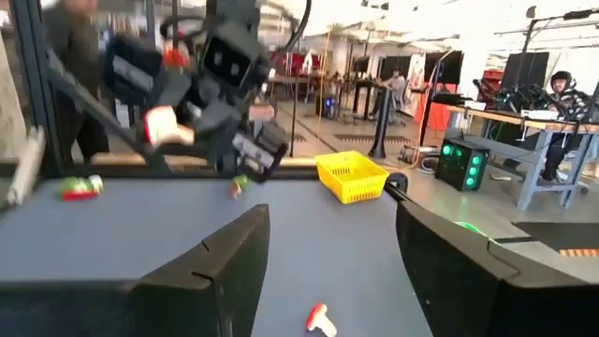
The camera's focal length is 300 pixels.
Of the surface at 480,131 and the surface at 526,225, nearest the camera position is the surface at 526,225.
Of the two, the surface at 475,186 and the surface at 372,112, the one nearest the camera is the surface at 475,186.
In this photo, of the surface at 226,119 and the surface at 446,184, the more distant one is the surface at 446,184.
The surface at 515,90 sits 2.9 metres from the camera.
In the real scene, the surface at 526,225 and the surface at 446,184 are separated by 0.9 metres, point to point.
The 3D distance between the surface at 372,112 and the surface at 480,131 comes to 1.9 metres.
